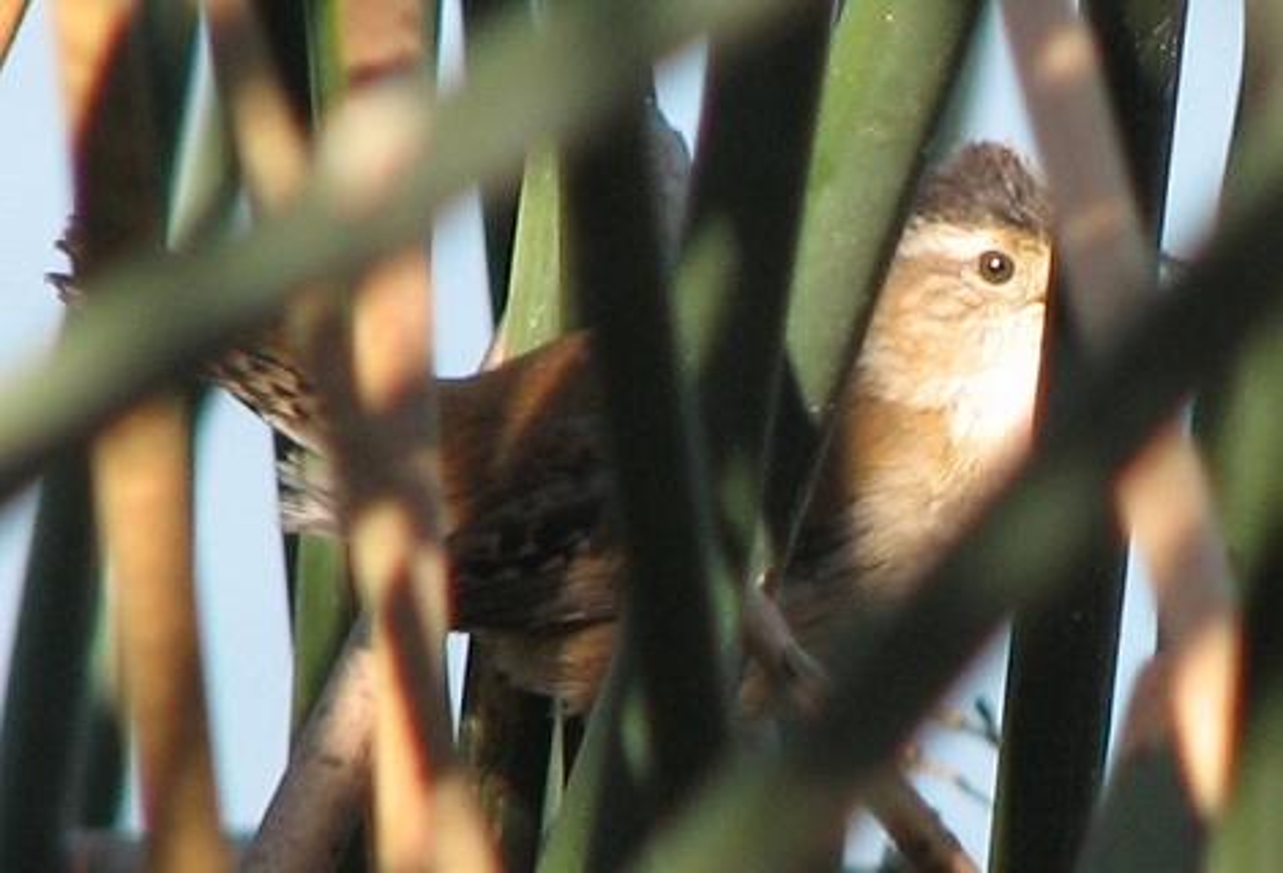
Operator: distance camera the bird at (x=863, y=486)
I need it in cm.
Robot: roughly 39.4cm
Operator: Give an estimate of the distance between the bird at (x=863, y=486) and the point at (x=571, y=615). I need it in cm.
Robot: roughly 4.1cm
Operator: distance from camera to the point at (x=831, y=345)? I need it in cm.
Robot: roughly 28.0cm
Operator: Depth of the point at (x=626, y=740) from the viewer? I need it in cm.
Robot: roughly 23.7cm
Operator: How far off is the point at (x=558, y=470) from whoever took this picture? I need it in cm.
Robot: roughly 37.3cm
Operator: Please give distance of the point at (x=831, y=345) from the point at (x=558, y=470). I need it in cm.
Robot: roughly 9.7cm
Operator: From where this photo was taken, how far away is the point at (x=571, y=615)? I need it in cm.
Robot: roughly 37.5cm
